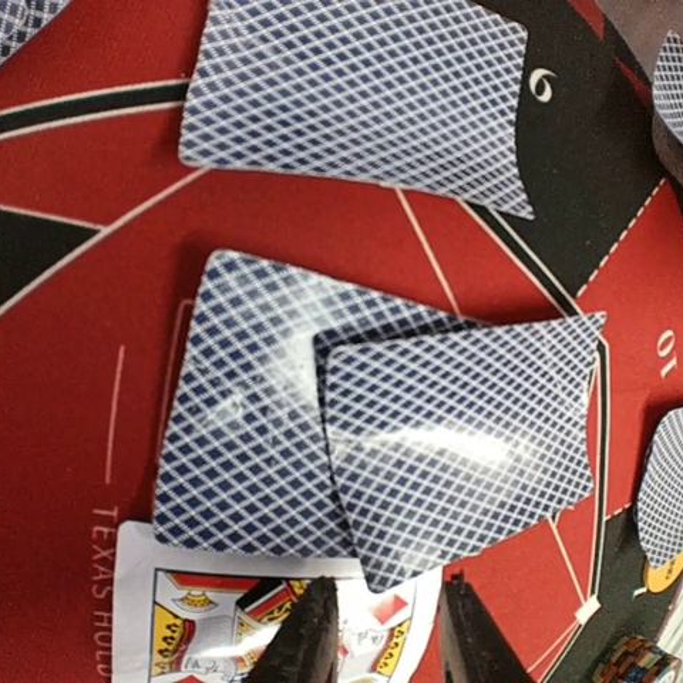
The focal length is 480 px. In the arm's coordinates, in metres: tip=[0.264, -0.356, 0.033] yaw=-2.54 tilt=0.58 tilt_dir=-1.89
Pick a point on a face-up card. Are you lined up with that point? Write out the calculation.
Face-up card: pixel (195, 618)
Where the gripper would land: (367, 576)
Error right in the picture: about -0.040 m
Error up in the picture: about -0.005 m
Picture right, in the arm's axes = (cos(yaw), sin(yaw)) = (cos(-2.54), sin(-2.54)) = (-0.824, -0.566)
Picture up, in the arm's axes = (-sin(yaw), cos(yaw)) = (0.566, -0.824)
Move = error right * picture right + error up * picture up = -0.040 * (-0.824, -0.566) + (-0.005) * (0.566, -0.824) = (0.030, 0.027) m
Goal = tip + move = (0.264, -0.356) + (0.030, 0.027) = (0.294, -0.329) m
Distance to move = sqrt(0.030^2 + 0.027^2) = 0.040 m
Lined up (within 0.02 m)? 0.040 >= 0.02, so no
